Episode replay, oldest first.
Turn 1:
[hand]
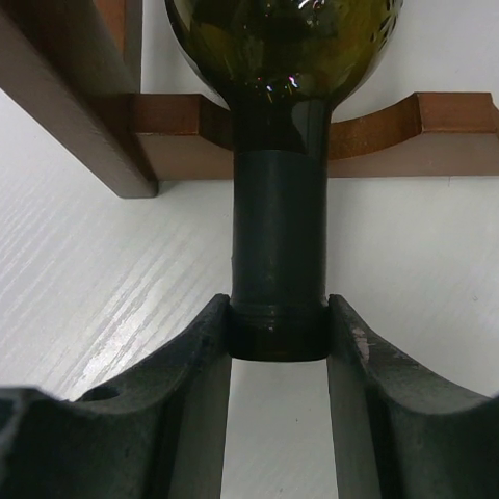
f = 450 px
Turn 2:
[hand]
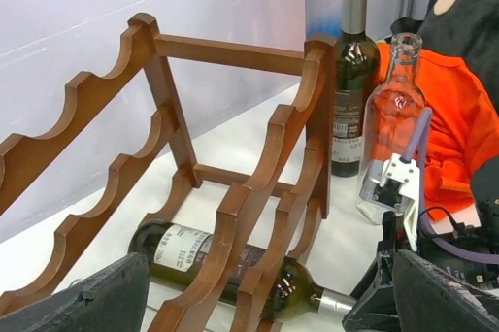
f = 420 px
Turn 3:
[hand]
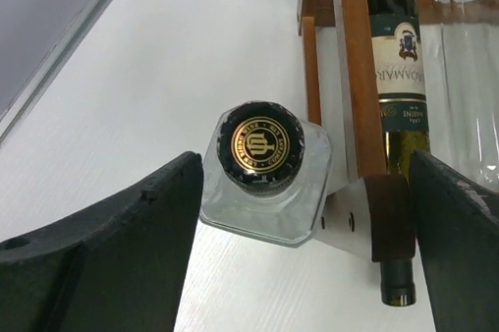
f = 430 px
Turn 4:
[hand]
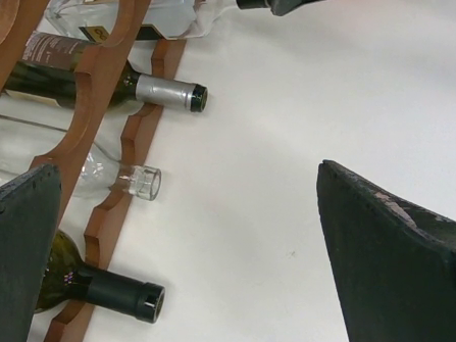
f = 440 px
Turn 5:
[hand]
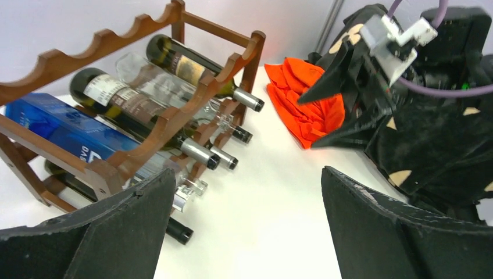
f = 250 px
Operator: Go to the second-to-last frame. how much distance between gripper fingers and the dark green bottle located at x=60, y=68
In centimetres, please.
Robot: 32.2
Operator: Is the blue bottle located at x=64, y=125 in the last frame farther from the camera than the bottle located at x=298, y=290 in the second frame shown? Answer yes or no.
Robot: no
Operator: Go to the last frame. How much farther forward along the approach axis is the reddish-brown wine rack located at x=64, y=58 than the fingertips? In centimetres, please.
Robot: 25.2
